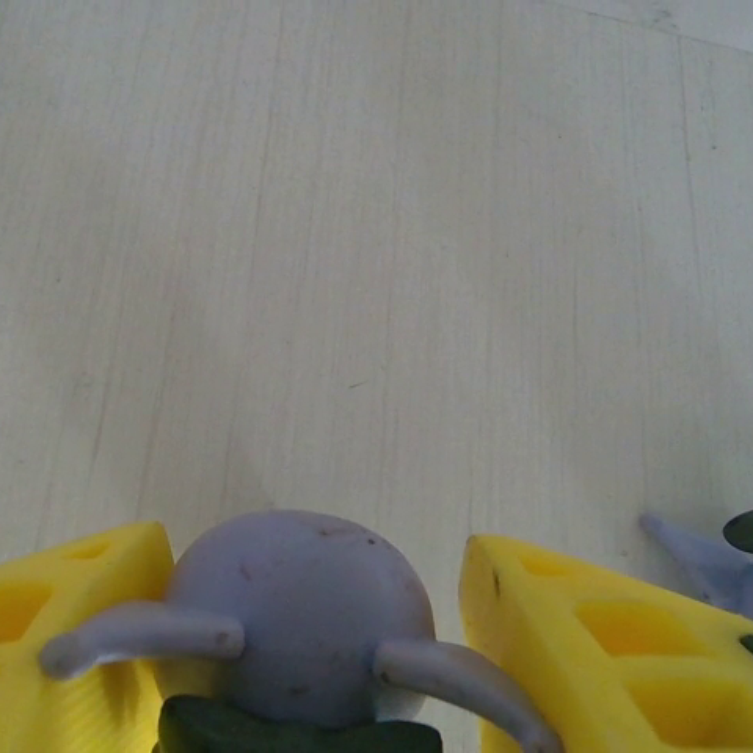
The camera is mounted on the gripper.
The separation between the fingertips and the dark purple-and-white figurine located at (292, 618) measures 26 mm.
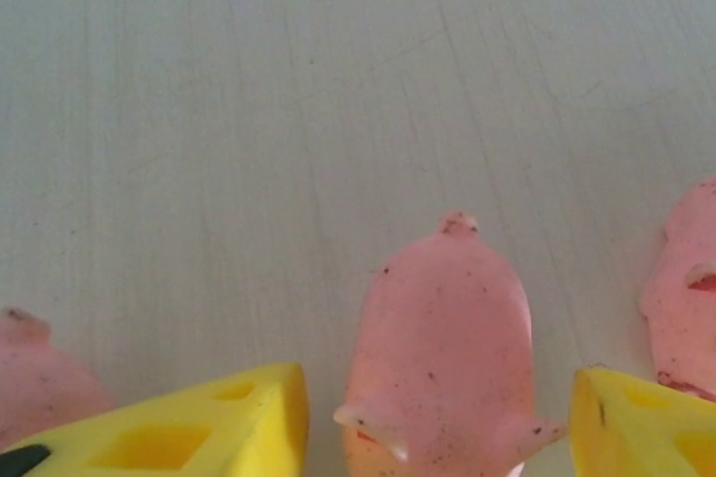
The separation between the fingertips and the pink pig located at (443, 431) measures 16 mm.
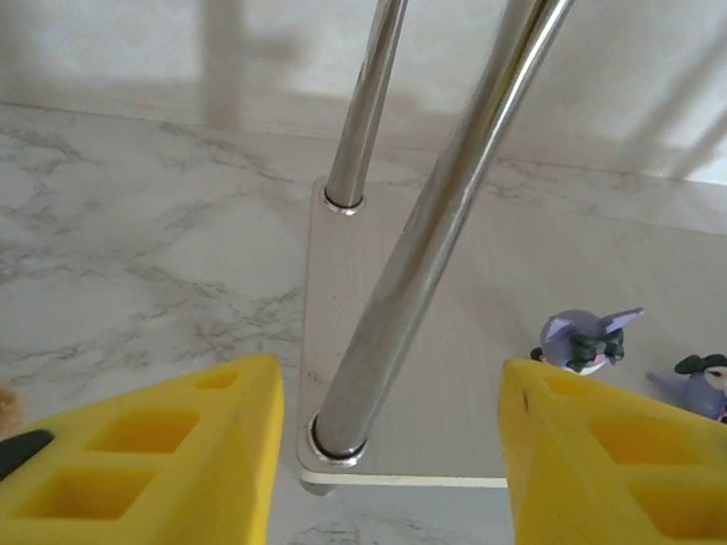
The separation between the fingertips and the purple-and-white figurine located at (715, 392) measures 275 mm.
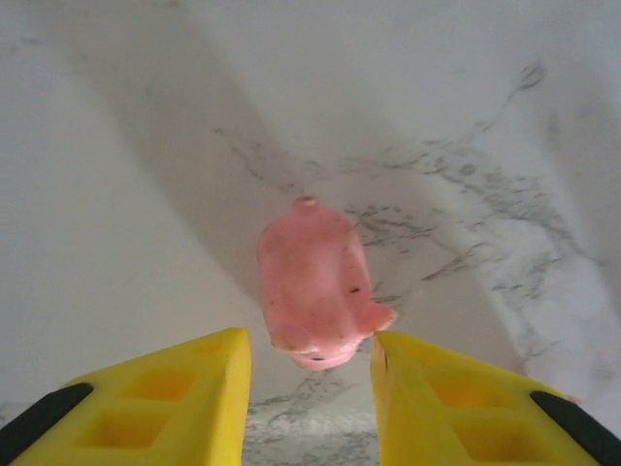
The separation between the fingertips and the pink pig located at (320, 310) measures 10 mm.
